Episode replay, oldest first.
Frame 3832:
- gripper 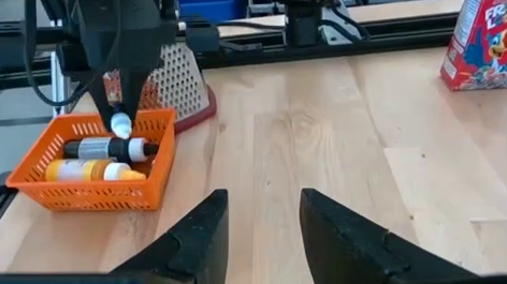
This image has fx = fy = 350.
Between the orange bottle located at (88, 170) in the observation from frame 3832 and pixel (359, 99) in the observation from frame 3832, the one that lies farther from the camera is pixel (359, 99) in the observation from frame 3832.
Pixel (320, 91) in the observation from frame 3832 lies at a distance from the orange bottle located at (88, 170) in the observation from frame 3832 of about 12.1 inches.
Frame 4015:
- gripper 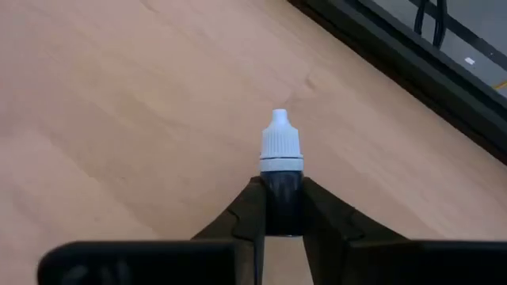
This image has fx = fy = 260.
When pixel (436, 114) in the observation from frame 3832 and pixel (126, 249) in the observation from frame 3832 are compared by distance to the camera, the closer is pixel (126, 249) in the observation from frame 3832.
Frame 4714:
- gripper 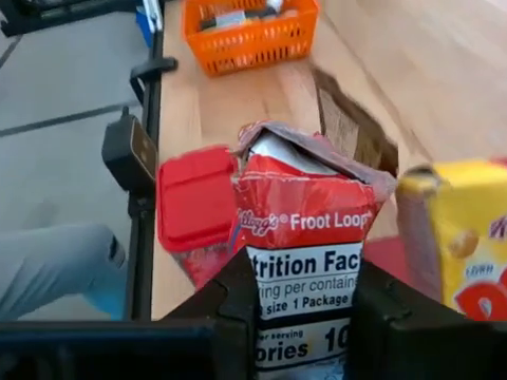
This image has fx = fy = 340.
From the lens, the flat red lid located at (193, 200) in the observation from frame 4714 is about 7.1 inches away.
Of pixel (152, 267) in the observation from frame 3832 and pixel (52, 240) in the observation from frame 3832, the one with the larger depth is pixel (52, 240) in the observation from frame 3832.
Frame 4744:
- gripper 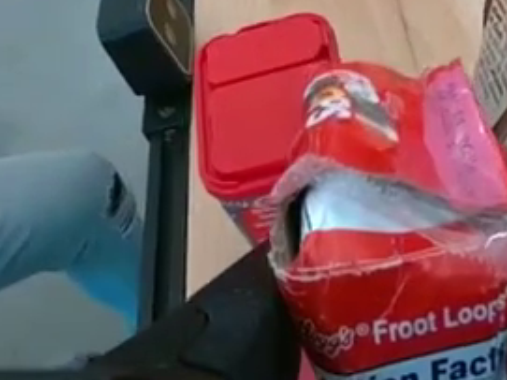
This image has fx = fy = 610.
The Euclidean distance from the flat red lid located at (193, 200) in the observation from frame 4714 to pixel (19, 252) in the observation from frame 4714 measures 23.0 inches.
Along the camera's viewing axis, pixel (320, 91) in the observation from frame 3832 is 18.8 inches out.
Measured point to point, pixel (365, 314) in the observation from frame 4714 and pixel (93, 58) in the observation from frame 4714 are 108.7 inches apart.
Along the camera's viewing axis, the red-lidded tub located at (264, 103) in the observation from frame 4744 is 7.2 inches out.
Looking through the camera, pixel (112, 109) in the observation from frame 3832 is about 11.7 inches away.
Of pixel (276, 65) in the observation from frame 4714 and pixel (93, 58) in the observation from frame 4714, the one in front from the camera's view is pixel (276, 65) in the observation from frame 4714.
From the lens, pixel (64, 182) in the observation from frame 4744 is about 28.4 inches away.
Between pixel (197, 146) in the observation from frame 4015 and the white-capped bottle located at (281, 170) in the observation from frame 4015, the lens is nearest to the white-capped bottle located at (281, 170) in the observation from frame 4015.
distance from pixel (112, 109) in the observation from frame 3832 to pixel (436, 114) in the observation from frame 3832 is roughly 14.1 inches
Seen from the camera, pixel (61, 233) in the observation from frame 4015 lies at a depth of 4.9 inches.
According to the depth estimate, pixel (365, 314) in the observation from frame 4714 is 2.6 inches from the camera.
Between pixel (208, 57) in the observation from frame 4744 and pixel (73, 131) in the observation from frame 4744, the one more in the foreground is pixel (208, 57) in the observation from frame 4744.
